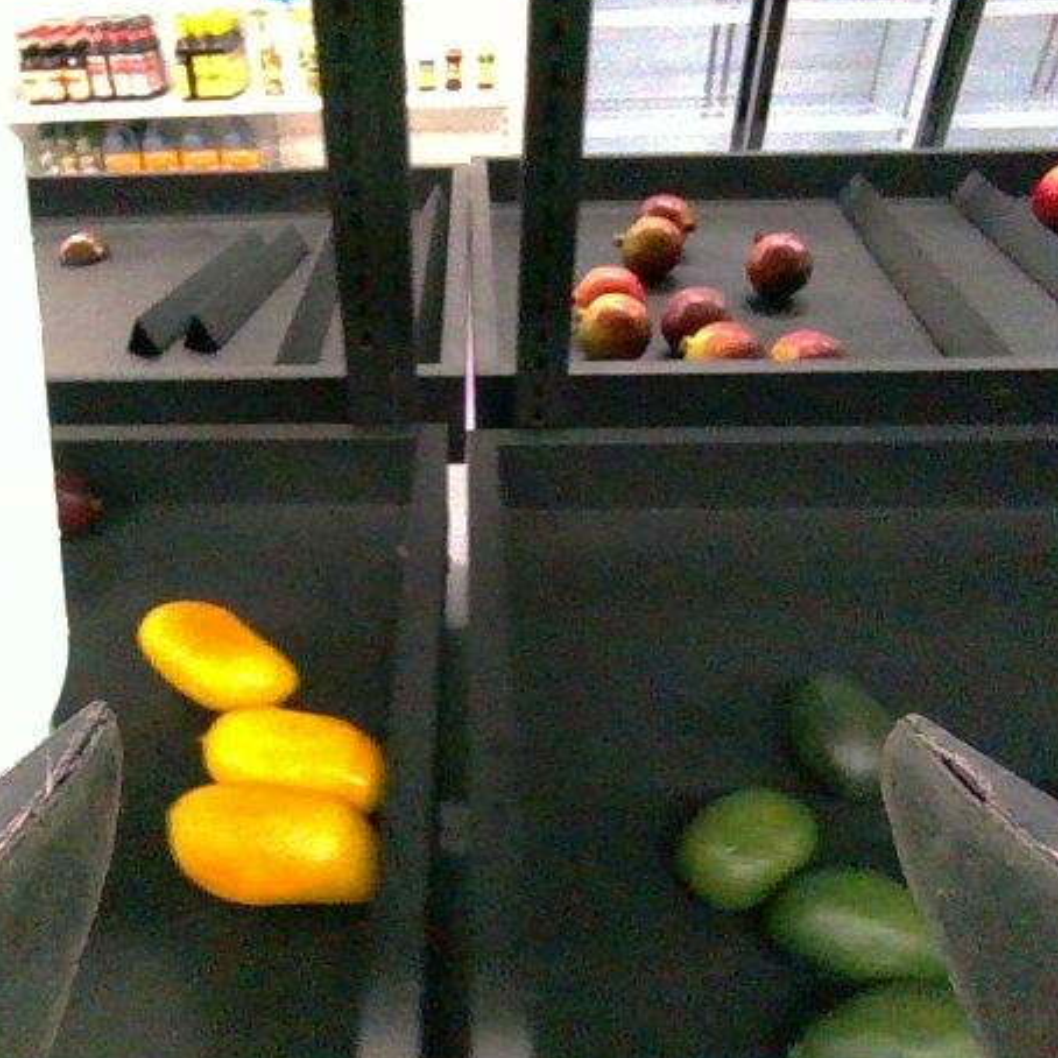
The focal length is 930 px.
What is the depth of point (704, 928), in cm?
49.1
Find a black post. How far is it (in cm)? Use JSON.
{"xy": [360, 1], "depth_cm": 58.3}
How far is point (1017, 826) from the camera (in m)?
0.080
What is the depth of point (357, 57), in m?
0.604
